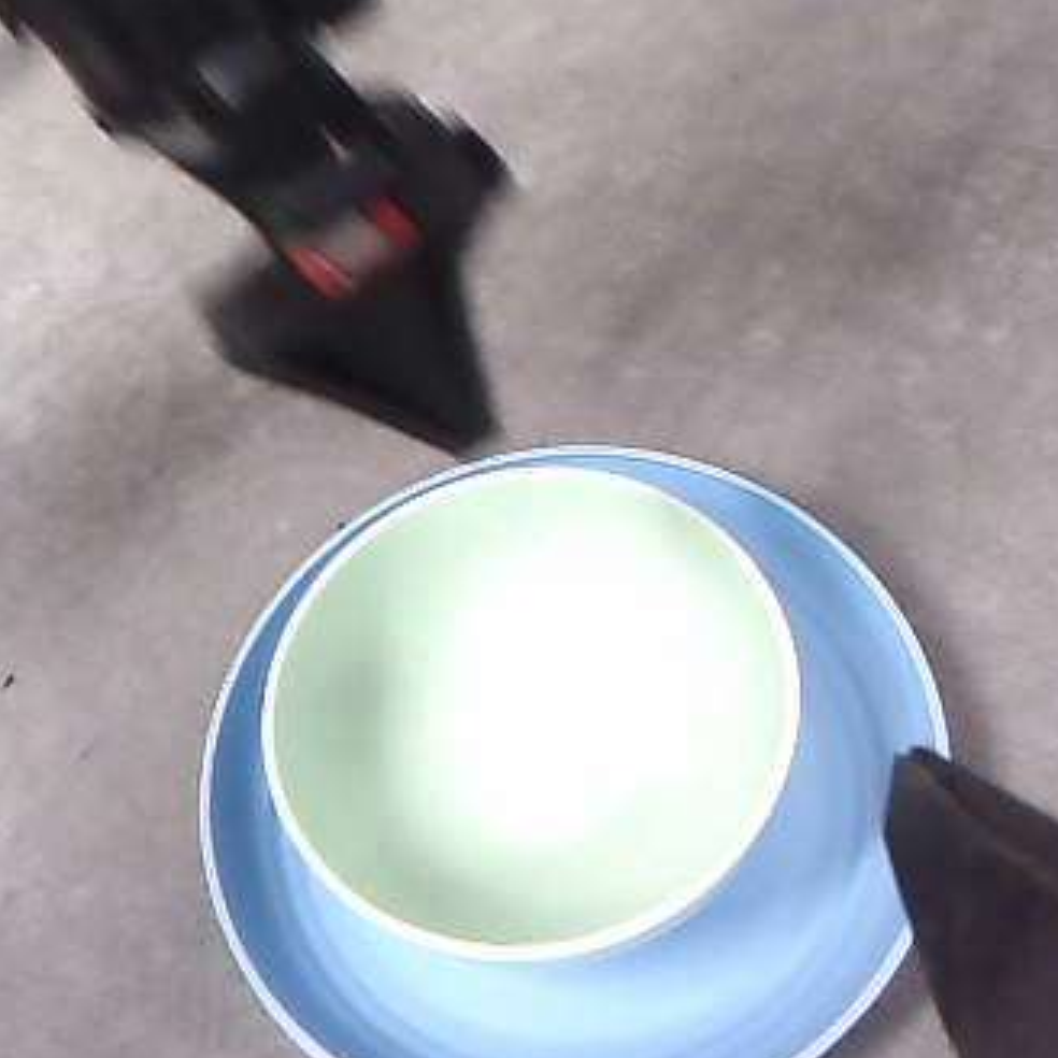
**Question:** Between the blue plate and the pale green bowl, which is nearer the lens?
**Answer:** the blue plate

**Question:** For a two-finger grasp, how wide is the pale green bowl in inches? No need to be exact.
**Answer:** 5 in

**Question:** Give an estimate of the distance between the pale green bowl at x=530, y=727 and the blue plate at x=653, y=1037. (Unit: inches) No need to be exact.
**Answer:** 4 in

